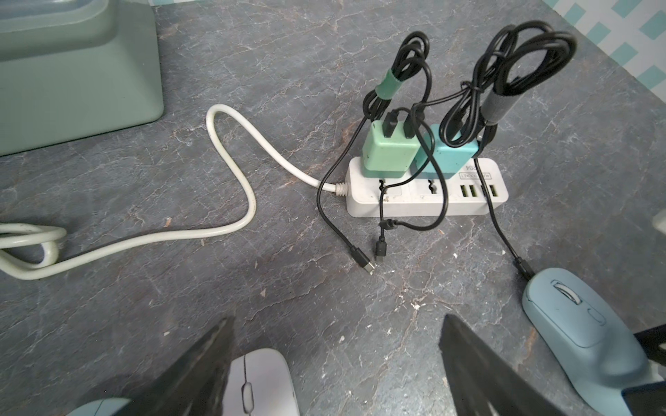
**Question:** Which side of the white mouse @ (259, 381), left or right in the camera view, faces away from the white power strip @ (425, 201)?
**Answer:** left

**Question:** Would a robot that believes the white power strip @ (425, 201) is further right than the white mouse @ (259, 381) in this view be mistaken?
**Answer:** no

